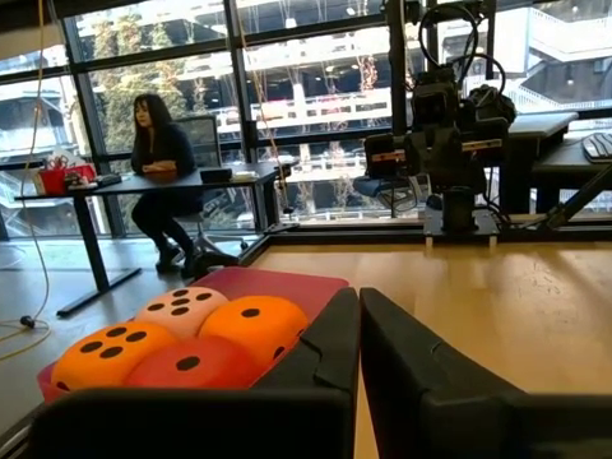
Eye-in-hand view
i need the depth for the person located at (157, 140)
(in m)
2.278 m

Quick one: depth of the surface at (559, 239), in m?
0.645 m

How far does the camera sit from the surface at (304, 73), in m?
2.691 m

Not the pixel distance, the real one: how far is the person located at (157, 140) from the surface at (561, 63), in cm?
234.8 cm

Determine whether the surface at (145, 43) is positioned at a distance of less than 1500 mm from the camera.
no

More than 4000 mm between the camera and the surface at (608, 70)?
no

